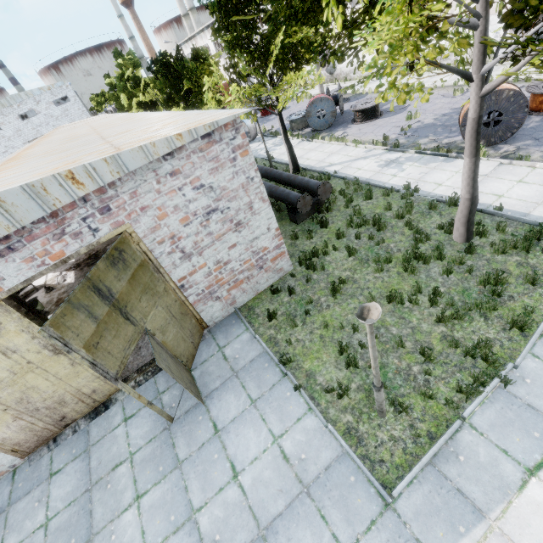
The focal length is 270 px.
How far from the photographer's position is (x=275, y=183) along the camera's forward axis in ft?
47.1

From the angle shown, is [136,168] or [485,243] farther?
[485,243]

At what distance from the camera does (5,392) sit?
6242mm

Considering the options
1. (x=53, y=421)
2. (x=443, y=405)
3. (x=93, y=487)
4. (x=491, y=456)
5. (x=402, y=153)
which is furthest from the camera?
(x=402, y=153)

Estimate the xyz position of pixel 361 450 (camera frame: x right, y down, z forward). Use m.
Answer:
(1.69, 3.37, 5.12)

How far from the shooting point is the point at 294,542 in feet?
14.8

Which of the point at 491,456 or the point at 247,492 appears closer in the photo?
the point at 491,456

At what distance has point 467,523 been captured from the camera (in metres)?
4.06

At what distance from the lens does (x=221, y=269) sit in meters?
7.94

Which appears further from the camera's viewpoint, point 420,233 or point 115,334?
point 420,233

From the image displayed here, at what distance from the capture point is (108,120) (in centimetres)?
1872

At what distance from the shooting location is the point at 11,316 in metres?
5.67

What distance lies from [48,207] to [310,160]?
1376 cm

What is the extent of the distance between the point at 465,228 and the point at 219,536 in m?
9.25

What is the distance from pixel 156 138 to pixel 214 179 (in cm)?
151

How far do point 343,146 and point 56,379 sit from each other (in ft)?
54.8

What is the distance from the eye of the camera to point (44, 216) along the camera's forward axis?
5.27 metres

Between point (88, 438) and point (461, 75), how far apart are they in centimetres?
1228

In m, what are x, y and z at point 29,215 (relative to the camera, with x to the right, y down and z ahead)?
(-4.41, -1.03, 4.94)

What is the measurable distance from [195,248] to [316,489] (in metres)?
5.84

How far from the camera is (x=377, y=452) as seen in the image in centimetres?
502

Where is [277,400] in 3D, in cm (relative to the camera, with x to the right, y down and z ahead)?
(13, 300, 630)

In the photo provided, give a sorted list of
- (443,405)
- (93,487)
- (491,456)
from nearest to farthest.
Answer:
(491,456) → (443,405) → (93,487)
